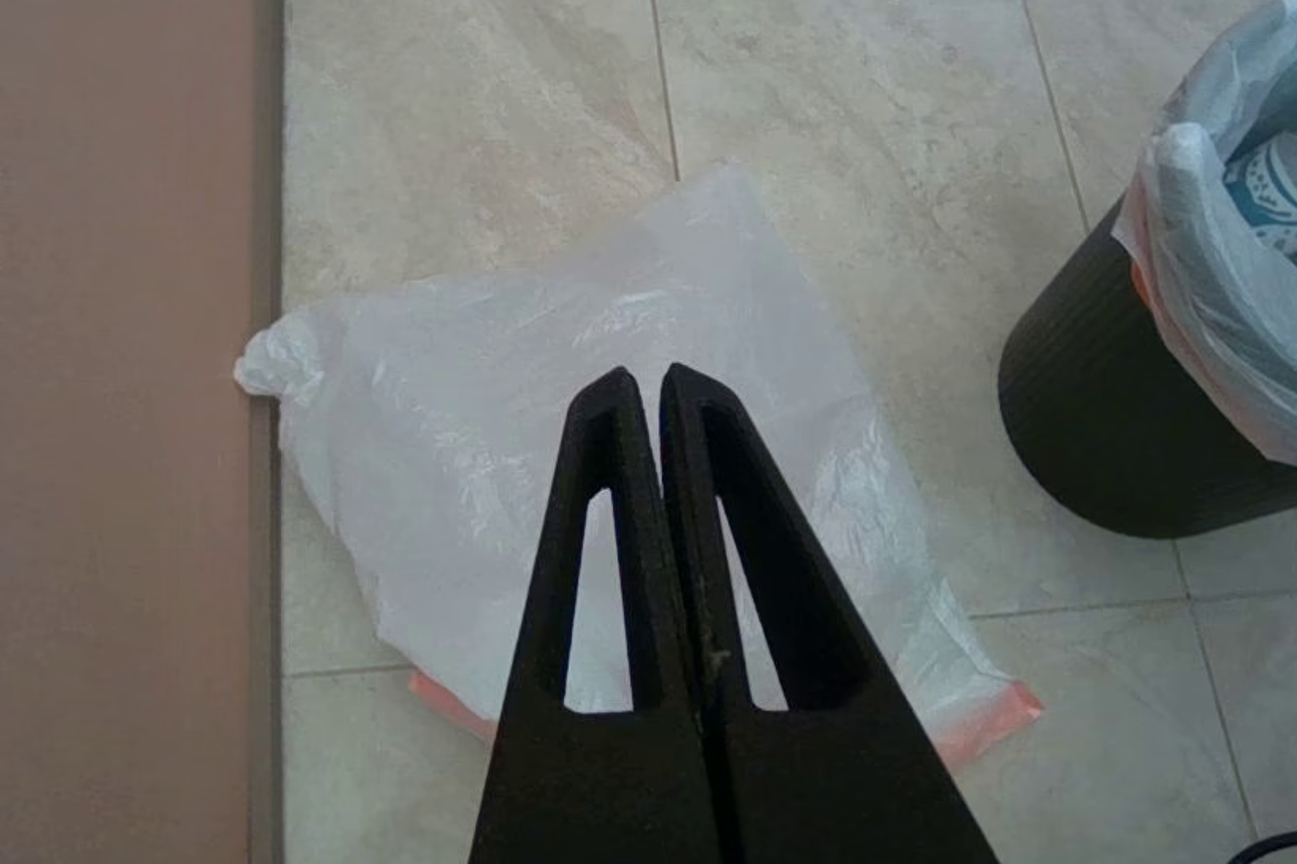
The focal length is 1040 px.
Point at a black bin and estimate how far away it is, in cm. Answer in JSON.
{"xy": [1131, 447], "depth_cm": 59.2}
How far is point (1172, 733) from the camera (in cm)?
66.6
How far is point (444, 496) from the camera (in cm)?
53.9
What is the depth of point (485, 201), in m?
0.788
